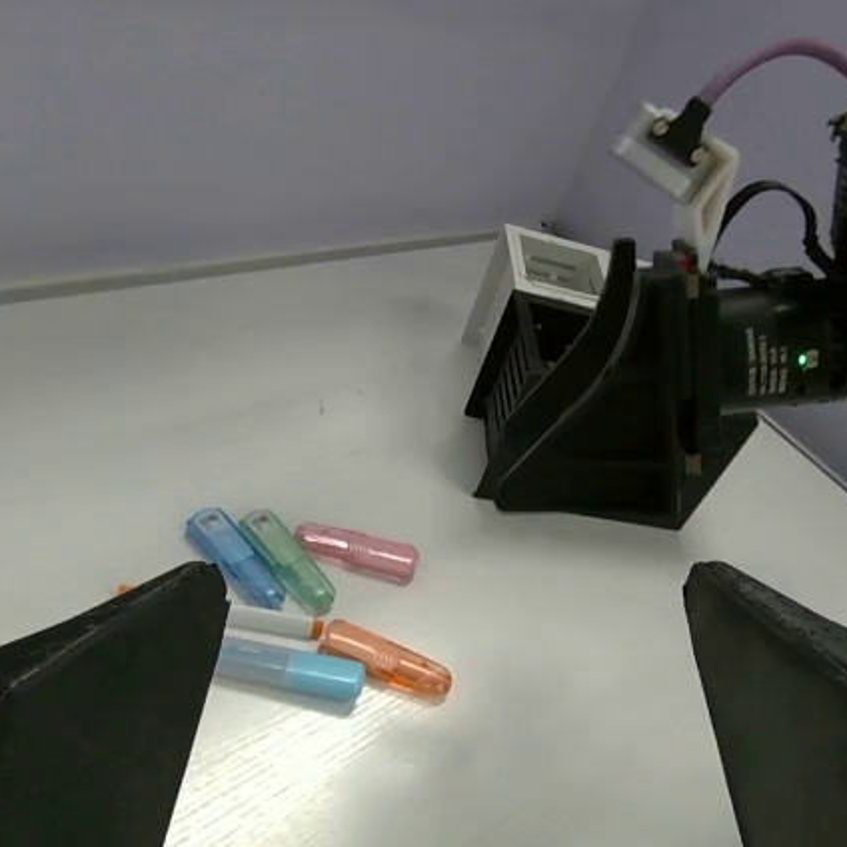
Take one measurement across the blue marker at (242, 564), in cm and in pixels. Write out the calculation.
Actual span ≈ 8.4 cm
Edge pixels: (197, 514), (280, 606)
Span in the image = √((280 − 197)² + (606 − 514)²) = 124 px
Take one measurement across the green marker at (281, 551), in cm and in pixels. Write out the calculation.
Actual span ≈ 8.6 cm
Edge pixels: (251, 513), (328, 610)
Span in the image = √((328 − 251)² + (610 − 513)²) = 124 px
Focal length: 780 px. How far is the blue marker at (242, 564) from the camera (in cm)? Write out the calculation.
Distance = focal length × actual span ÷ span in the image = 780 × 8.4 ÷ 124 = 52.8 cm
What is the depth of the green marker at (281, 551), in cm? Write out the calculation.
Distance = focal length × actual span ÷ span in the image = 780 × 8.6 ÷ 124 = 54.1 cm
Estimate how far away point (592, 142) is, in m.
0.984
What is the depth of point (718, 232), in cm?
32.6
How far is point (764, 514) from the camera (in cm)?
73.4
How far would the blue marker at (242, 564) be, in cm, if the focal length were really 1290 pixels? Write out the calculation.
Distance = focal length × actual span ÷ span in the image = 1290 × 8.4 ÷ 124 = 87.4 cm
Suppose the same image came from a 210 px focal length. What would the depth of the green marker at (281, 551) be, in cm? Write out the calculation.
Distance = focal length × actual span ÷ span in the image = 210 × 8.6 ÷ 124 = 14.6 cm
